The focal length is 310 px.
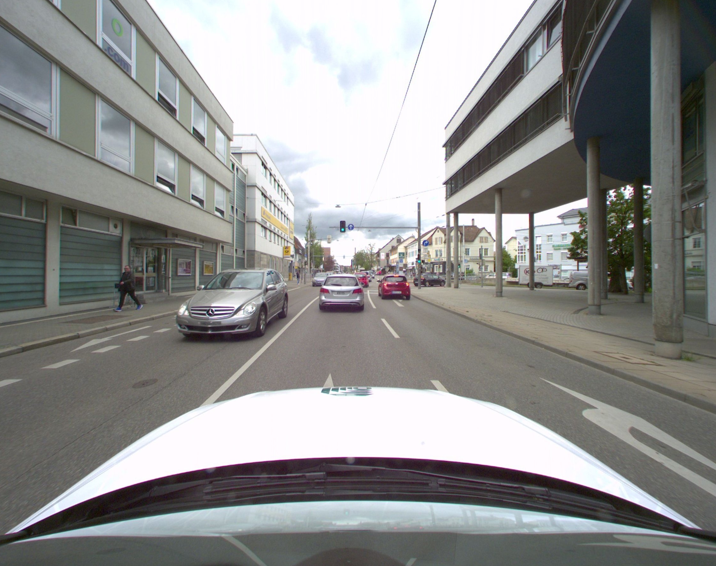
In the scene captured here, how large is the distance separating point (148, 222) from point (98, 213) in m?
2.19

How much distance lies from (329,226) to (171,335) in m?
21.1

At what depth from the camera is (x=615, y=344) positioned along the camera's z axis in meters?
7.32

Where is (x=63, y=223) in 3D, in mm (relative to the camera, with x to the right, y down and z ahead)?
(-10122, -2037, 9990)

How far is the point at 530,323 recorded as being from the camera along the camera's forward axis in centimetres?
999

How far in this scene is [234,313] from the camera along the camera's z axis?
23.2 feet

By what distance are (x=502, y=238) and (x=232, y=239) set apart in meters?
19.3

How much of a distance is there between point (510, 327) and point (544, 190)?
16.1 m

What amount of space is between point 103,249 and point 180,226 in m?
4.02

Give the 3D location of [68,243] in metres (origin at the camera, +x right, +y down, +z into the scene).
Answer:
(-10.15, -1.37, 10.22)

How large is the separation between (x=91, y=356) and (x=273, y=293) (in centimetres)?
405

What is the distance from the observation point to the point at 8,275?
8.35 m

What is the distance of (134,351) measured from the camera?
19.4 feet

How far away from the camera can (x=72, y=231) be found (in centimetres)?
1036

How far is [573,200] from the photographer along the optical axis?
2396 centimetres

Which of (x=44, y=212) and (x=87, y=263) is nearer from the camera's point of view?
(x=44, y=212)

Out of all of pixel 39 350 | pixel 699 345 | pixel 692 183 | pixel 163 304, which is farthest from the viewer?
pixel 163 304

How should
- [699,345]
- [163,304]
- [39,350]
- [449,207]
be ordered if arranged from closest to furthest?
[39,350] < [699,345] < [163,304] < [449,207]

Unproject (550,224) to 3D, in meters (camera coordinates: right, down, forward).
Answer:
(34.70, -10.53, 57.30)

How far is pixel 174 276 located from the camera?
1714cm

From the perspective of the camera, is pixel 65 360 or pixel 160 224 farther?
pixel 160 224

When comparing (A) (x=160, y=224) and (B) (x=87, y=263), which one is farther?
(A) (x=160, y=224)

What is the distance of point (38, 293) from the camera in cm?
922
